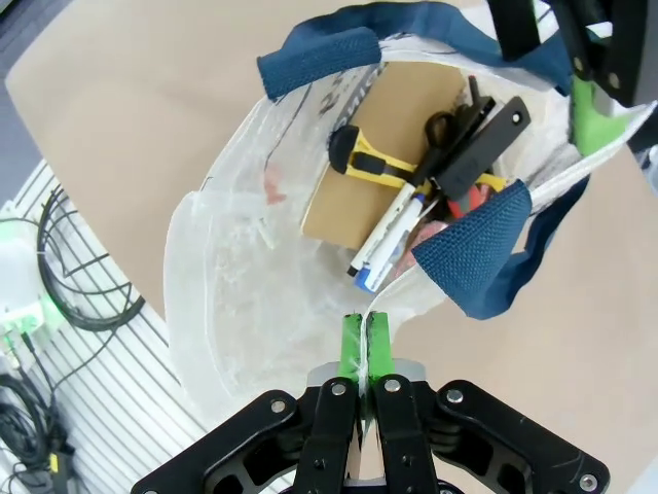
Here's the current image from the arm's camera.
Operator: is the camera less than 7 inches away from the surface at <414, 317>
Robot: No
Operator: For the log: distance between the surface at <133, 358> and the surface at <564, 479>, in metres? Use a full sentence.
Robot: Measured in 3D, the distance from the surface at <133, 358> to the surface at <564, 479> is 0.602 metres.
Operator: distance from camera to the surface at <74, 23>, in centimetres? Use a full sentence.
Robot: In this image, the depth of the surface at <74, 23> is roughly 35.4 centimetres.
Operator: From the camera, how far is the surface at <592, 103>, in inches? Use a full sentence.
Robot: Along the camera's viewing axis, the surface at <592, 103> is 3.6 inches out.
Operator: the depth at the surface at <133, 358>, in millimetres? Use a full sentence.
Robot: The estimated depth of the surface at <133, 358> from the camera is 523 millimetres.
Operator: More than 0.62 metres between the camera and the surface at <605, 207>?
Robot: No
